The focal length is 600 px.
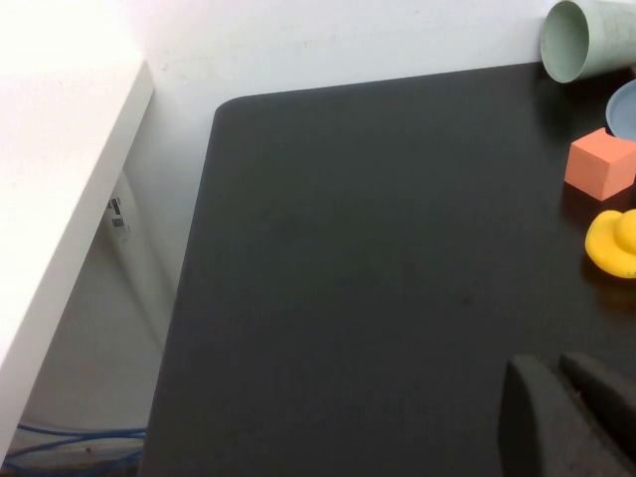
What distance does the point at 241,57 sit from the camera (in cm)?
67.5

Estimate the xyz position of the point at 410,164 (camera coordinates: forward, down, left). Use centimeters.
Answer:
(55.5, -7.3, -8.3)

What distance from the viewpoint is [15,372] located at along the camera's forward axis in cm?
35.7

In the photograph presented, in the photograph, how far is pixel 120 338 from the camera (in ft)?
3.27

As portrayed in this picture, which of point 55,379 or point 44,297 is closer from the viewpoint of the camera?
point 44,297

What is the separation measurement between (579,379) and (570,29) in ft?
2.06

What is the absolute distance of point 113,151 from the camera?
1.811ft

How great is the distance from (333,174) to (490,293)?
19.7 centimetres

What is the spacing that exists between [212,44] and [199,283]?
1.069ft

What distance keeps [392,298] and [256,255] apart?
116mm

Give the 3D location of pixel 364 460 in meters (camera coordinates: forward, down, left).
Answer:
(0.332, 0.118, -0.024)

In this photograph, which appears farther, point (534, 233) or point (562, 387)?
point (534, 233)

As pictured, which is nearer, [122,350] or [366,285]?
[366,285]

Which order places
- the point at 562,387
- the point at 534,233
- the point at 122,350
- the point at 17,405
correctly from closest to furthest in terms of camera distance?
the point at 562,387 → the point at 17,405 → the point at 534,233 → the point at 122,350

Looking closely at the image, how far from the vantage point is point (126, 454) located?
123.8cm

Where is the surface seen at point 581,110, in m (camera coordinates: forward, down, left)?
(0.601, -0.132, -0.258)

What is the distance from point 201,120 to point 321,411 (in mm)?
466

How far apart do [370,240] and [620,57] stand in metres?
0.37

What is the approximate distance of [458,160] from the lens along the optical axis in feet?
1.81

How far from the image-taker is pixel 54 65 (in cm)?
67.2

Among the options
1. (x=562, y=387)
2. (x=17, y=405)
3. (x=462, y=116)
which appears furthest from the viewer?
(x=462, y=116)

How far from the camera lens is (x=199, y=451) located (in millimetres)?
345

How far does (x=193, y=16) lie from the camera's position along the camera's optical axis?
0.64 meters
